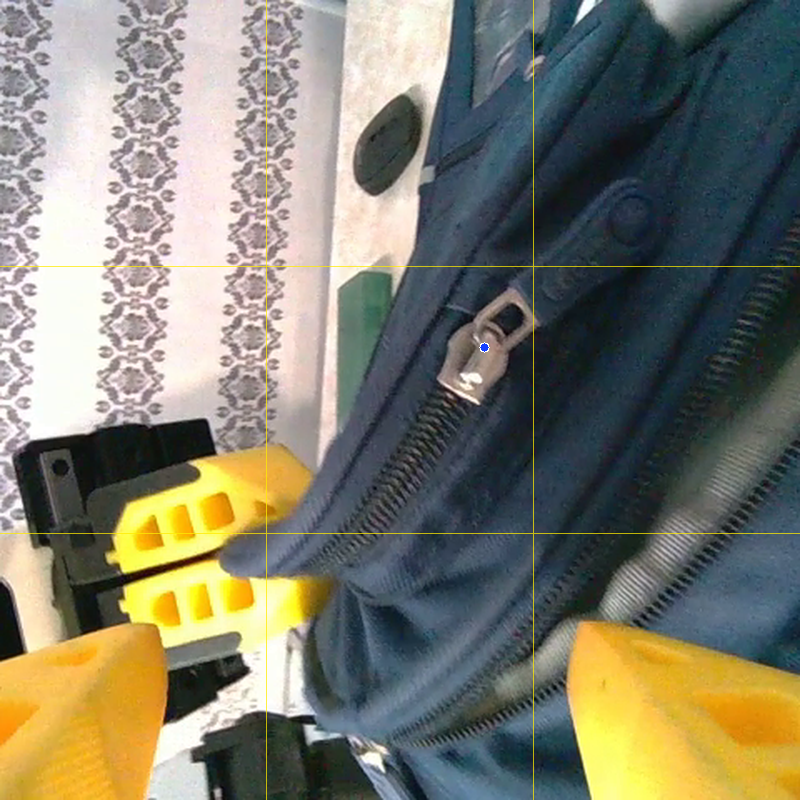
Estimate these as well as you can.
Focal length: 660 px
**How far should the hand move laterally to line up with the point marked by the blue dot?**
right: 2.0 centimetres

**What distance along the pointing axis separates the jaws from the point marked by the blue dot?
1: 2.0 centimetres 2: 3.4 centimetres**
2

